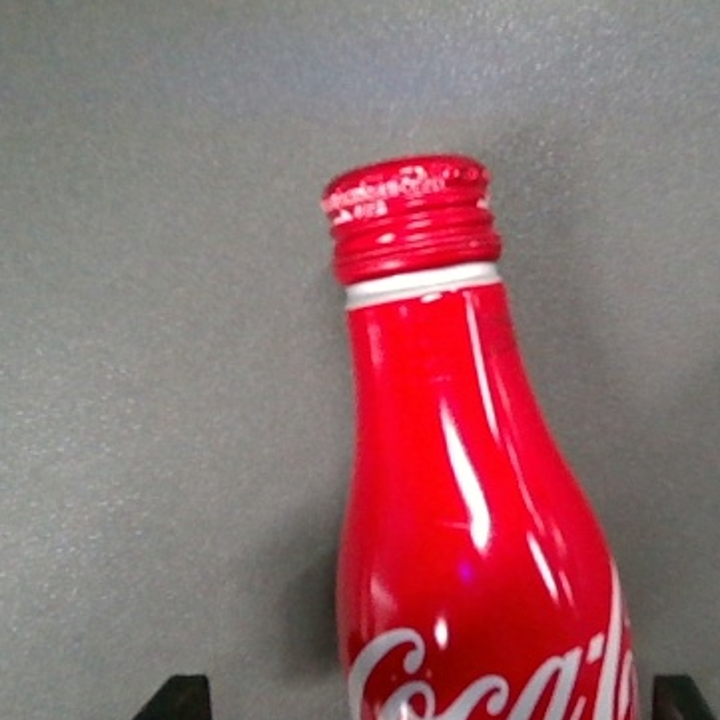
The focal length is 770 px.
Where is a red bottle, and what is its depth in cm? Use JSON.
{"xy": [483, 615], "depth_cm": 11.1}
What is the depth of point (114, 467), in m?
0.159
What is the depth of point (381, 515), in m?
0.117
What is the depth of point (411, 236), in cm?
11.7
